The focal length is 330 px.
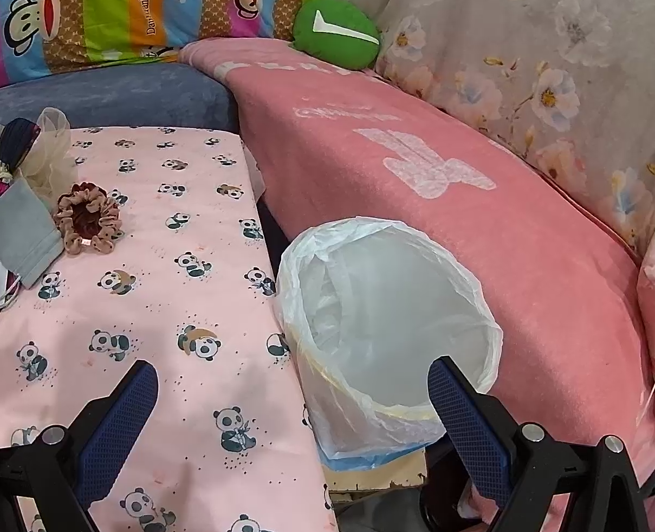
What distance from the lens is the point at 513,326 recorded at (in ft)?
1.159

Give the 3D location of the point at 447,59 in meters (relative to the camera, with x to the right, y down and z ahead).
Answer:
(0.425, -0.695, 0.931)

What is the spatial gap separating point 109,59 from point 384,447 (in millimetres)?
1211

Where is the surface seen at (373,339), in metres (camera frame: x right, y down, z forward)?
(0.073, 0.114, 0.511)

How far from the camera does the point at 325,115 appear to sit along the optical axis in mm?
601

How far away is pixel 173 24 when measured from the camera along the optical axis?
804 millimetres

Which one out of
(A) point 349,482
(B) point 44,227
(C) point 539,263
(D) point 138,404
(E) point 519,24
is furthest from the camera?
(E) point 519,24

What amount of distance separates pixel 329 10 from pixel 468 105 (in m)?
0.658

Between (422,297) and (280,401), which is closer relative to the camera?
(280,401)

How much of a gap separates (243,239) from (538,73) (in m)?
0.946

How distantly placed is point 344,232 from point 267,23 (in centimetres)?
112.4

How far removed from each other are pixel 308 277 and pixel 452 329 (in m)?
0.199

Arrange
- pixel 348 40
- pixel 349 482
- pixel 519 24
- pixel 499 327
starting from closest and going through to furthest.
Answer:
pixel 499 327, pixel 349 482, pixel 519 24, pixel 348 40

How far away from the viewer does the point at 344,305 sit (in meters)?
0.474

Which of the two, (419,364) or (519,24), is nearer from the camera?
(419,364)

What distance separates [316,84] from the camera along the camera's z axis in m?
0.785

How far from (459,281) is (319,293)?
6.96 inches

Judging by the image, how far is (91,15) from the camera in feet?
1.943

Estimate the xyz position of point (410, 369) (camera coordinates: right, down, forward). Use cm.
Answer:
(12.2, 14.7, 45.7)

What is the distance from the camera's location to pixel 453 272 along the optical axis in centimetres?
39.6

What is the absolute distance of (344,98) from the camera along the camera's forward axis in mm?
749

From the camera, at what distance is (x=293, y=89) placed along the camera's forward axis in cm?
69.0

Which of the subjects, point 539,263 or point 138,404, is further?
point 539,263
